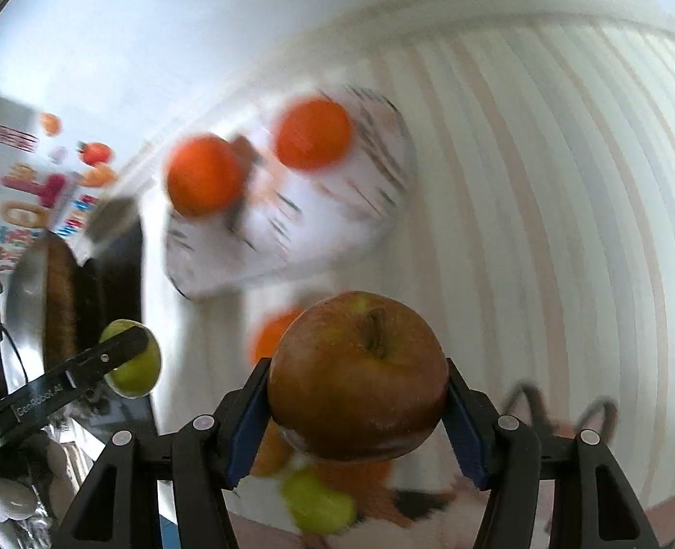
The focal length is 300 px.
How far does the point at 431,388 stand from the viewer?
0.087 m

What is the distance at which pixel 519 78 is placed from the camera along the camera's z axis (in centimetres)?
18.2

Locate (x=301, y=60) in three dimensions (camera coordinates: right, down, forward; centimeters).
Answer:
(-4.2, -22.7, 25.7)

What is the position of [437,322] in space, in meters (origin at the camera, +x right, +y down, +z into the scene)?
(0.067, 0.032, 0.192)

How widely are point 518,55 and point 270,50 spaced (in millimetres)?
248

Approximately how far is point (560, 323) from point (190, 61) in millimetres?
409

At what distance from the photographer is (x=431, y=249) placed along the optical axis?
0.660 feet

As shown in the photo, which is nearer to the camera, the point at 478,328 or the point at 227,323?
the point at 478,328

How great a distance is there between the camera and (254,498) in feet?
0.783

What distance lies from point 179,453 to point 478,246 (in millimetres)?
198

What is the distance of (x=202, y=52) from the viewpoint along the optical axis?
0.741 feet

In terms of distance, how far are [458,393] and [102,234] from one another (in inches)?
27.68

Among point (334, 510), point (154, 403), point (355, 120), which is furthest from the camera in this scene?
point (154, 403)

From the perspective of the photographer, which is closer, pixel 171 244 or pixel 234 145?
pixel 234 145

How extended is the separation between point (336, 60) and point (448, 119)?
0.488 ft

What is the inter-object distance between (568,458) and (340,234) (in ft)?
0.647

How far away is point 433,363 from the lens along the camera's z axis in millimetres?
91

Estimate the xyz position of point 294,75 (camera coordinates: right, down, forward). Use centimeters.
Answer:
(-5.0, -22.1, 27.7)

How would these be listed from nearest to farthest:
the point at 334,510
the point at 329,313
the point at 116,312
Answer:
the point at 329,313 → the point at 334,510 → the point at 116,312

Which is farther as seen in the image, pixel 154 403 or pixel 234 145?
pixel 154 403

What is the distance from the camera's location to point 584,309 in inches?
5.81

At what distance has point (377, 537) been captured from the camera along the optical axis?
18.0 centimetres

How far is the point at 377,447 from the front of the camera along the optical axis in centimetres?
8.0
